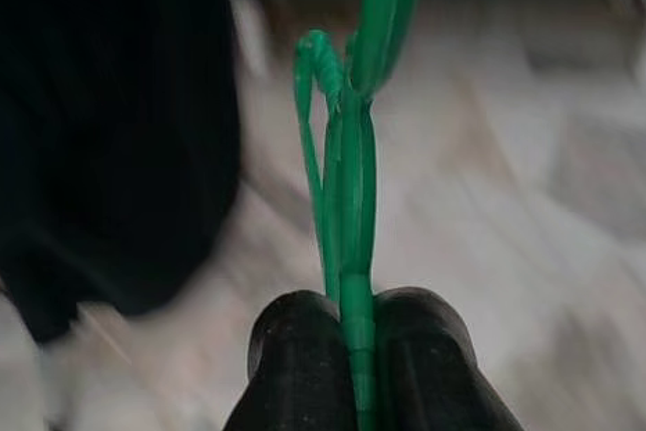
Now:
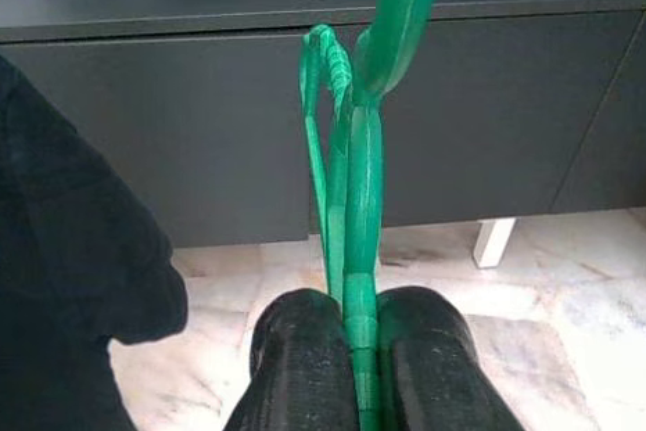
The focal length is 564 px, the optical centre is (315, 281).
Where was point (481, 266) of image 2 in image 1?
[637, 80]
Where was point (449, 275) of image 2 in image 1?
[598, 84]
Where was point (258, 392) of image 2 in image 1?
on the gripper
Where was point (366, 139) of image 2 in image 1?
moved
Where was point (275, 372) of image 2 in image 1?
on the gripper
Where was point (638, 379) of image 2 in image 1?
out of view
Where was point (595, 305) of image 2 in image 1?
out of view
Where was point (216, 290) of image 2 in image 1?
hidden
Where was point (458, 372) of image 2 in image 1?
on the gripper
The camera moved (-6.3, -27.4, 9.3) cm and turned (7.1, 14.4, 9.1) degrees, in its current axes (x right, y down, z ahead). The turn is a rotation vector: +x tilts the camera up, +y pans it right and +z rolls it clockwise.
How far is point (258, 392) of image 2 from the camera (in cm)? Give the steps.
Same point in image 1: it moves with the camera, so can't triangulate
Depth ≈ 7.0 cm
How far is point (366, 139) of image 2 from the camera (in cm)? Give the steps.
Same point in image 1: it moved, so can't triangulate
Depth ≈ 9.8 cm
